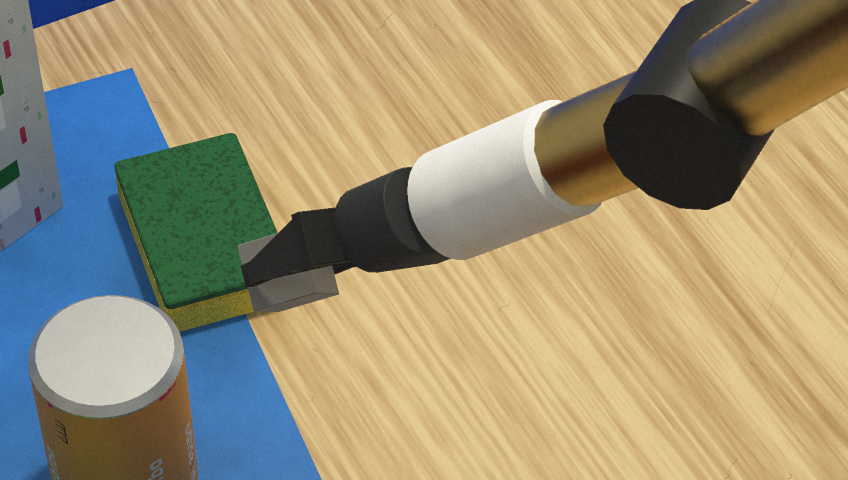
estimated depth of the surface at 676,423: 1167 millimetres
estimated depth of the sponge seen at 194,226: 1217 millimetres
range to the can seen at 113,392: 1040 millimetres
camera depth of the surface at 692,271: 1236 millimetres
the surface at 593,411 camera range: 1172 millimetres
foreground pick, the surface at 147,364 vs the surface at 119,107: the surface at 147,364
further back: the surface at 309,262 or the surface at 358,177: the surface at 358,177
